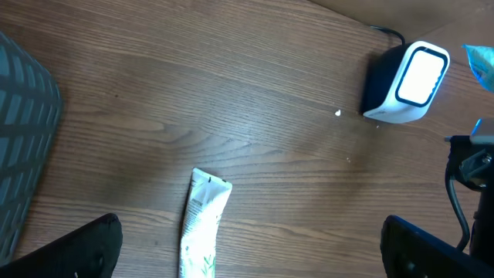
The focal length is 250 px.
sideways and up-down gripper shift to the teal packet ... 282 millimetres right, then 34 millimetres up
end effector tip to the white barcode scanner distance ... 401 millimetres
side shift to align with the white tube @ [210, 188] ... 51 millimetres left
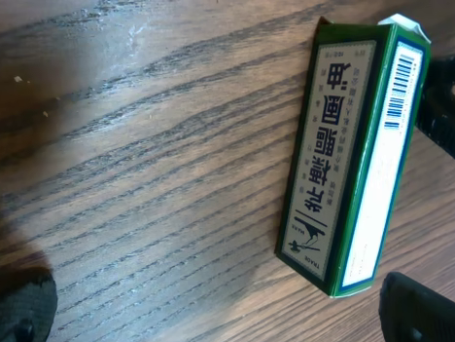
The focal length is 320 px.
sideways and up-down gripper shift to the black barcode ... 62 millimetres right, then 59 millimetres up
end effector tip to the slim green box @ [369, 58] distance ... 88 millimetres
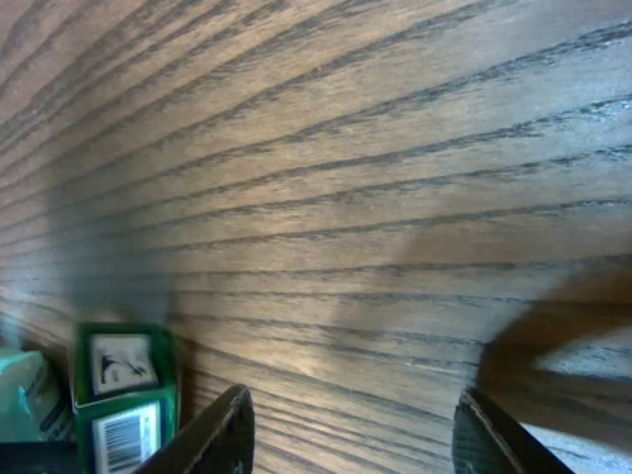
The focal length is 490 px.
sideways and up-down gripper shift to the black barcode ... 70 millimetres left, then 46 millimetres down
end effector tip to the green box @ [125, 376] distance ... 89 millimetres
